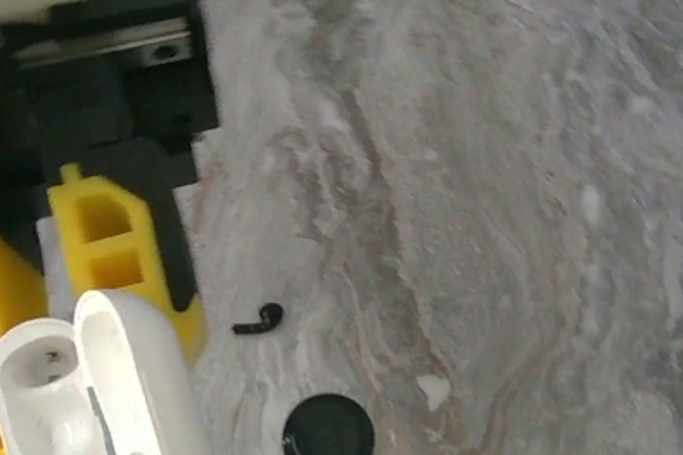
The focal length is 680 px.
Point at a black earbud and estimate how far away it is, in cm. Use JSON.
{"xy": [260, 319], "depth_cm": 41.3}
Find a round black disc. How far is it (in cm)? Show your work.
Pixel: (329, 440)
Endpoints: (282, 440), (374, 440)
Span in the image = 374 - 282 = 92 px
Physical span: about 4.8 cm
Depth = focal length * physical span / span in the image = 680 * 4.8 / 92 = 35.5 cm
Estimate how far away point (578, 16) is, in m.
0.566
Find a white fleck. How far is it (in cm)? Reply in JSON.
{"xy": [436, 391], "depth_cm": 38.5}
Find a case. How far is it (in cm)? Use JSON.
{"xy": [104, 400], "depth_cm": 12.4}
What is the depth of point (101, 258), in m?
0.136
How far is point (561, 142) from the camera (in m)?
0.488
